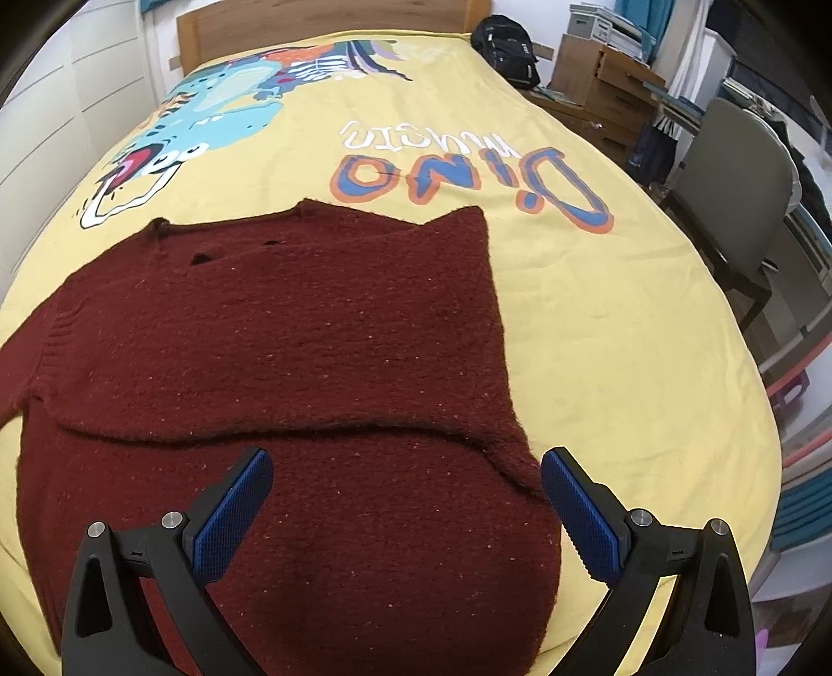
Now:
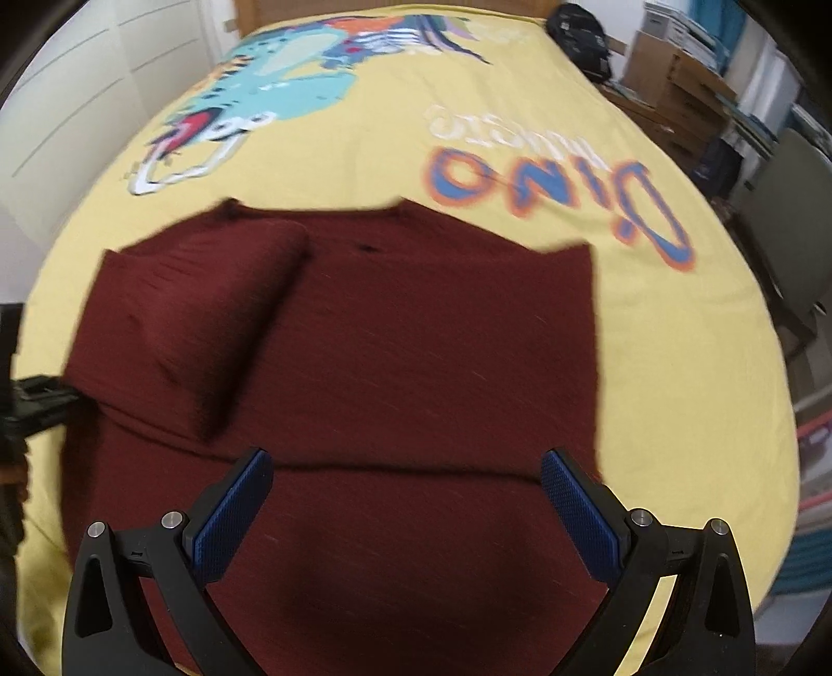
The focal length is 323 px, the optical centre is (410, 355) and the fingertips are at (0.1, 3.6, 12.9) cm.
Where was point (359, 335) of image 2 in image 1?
[261, 315]
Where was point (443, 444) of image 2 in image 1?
[343, 402]
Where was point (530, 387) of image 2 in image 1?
[425, 341]
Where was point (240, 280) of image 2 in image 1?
[163, 282]
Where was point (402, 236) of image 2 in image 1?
[303, 230]
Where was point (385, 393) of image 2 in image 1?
[286, 363]
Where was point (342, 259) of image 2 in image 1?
[249, 254]
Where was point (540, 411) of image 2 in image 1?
[437, 362]
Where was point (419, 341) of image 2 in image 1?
[314, 313]
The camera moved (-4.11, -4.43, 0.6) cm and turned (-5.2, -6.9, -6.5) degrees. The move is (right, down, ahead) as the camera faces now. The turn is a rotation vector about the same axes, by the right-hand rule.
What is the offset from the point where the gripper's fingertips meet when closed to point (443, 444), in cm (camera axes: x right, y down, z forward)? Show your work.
In image 1: (343, 402)
Lens distortion: small
Without the rotation = (343, 402) rotated by (5.2, 6.9, 6.5) degrees = (380, 366)
Parallax in y = 366 - 444 = -78 px
Pixels from centre = 366 - 355 = 11 px
Depth = (focal length * move down - pixels from centre * move ahead) / parallax = (323 * (-4.43) - 11 * 0.6) / (-78) = (-1430.89 - 6.6) / (-78) = -1437.49 / (-78) = 18.4 cm
Right of the camera = (x - centre x) * depth / focal length = (443 - 410) * 18.4 / 323 = 1.9 cm
Down from the camera = (y - centre y) * depth / focal length = (444 - 355) * 18.4 / 323 = 5.1 cm
From the fingertips = (right, down, depth) - fingertips = (1.9, 5.1, 18.4) - (0.1, 3.6, 12.9) = (1.8, 1.5, 5.5) cm
Is that point where the fingertips would close? no
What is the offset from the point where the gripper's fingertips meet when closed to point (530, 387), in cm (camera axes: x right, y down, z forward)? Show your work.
In image 1: (425, 341)
Lens distortion: small
Without the rotation = (425, 341) rotated by (5.2, 6.9, 6.5) degrees = (468, 315)
Parallax in y = 315 - 387 = -72 px
Pixels from centre = 315 - 355 = -40 px
Depth = (focal length * move down - pixels from centre * move ahead) / parallax = (323 * (-4.43) - (-40) * 0.6) / (-72) = (-1430.89 - (-24)) / (-72) = -1406.89 / (-72) = 19.5 cm
Right of the camera: about 7.7 cm
Down from the camera: about 2.0 cm
From the fingertips = (right, down, depth) - fingertips = (7.7, 2.0, 19.5) - (0.1, 3.6, 12.9) = (7.6, -1.6, 6.6) cm
Is that point where the fingertips would close? no
